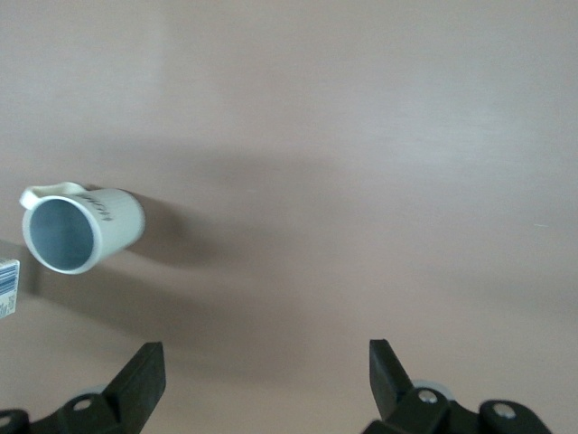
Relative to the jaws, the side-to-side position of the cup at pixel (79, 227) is 23.7 centimeters left.
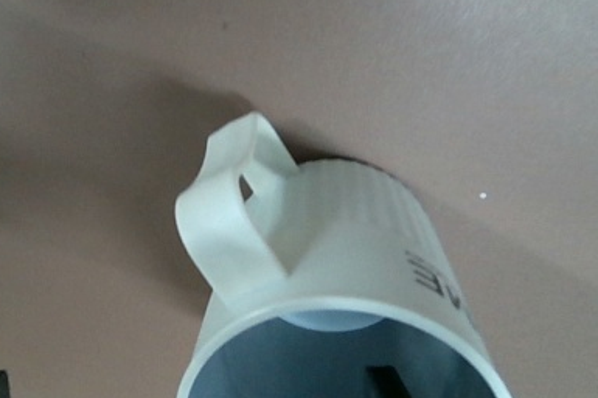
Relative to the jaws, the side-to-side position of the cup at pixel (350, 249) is 4.2 centimeters right.
